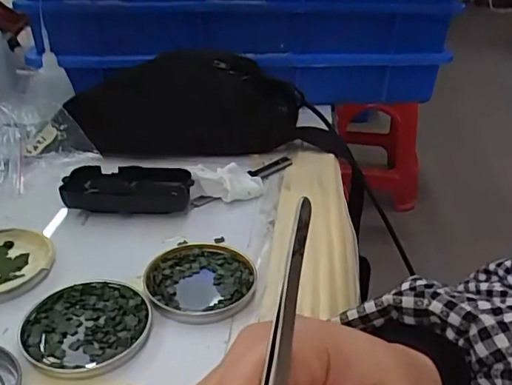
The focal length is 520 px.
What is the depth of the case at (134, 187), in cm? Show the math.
Opposite edges: (58, 188), (190, 191)
Physical size ~ 11.8 cm
Size in the image = sqrt((190 - 58)**2 + (191 - 188)**2) = 132 px
Depth = focal length * physical size / size in the image = 520 * 11.8 / 132 = 46.5 cm
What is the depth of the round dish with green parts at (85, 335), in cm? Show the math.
Opposite edges: (19, 328), (150, 328)
Physical size ~ 8.4 cm
Size in the image = 150 - 19 = 131 px
Depth = focal length * physical size / size in the image = 520 * 8.4 / 131 = 33.3 cm
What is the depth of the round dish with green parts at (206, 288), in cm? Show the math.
Opposite edges: (143, 283), (255, 283)
Physical size ~ 8.2 cm
Size in the image = 255 - 143 = 112 px
Depth = focal length * physical size / size in the image = 520 * 8.2 / 112 = 38.1 cm
